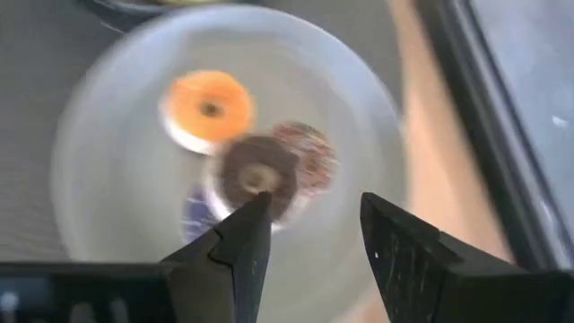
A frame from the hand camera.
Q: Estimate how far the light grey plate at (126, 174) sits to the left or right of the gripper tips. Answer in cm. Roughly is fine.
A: left by 10 centimetres
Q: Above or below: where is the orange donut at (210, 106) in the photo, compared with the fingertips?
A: above
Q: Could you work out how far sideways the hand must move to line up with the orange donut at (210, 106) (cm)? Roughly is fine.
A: left by 5 centimetres
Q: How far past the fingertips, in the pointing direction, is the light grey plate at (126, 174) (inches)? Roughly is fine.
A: 2 inches
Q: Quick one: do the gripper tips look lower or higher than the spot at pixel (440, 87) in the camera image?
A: lower
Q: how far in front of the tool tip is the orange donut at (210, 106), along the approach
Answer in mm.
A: 62 millimetres
